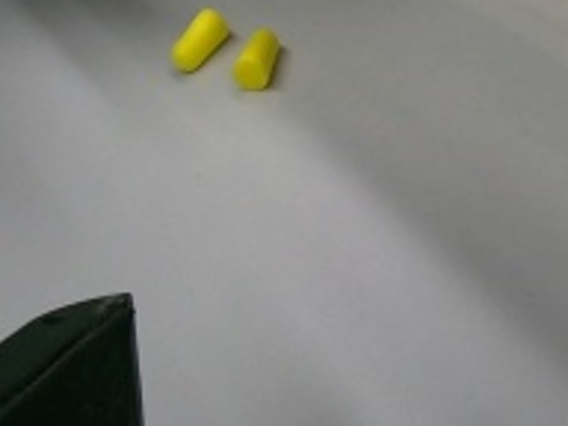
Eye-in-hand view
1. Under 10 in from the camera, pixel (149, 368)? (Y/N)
Y
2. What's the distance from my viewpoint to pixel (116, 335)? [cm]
approximately 7.3 cm
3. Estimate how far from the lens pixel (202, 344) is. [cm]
approximately 16.9 cm
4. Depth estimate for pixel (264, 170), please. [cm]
approximately 20.7 cm
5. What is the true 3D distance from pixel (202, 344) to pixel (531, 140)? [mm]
approximately 112 mm
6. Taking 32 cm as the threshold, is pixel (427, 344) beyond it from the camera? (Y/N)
N
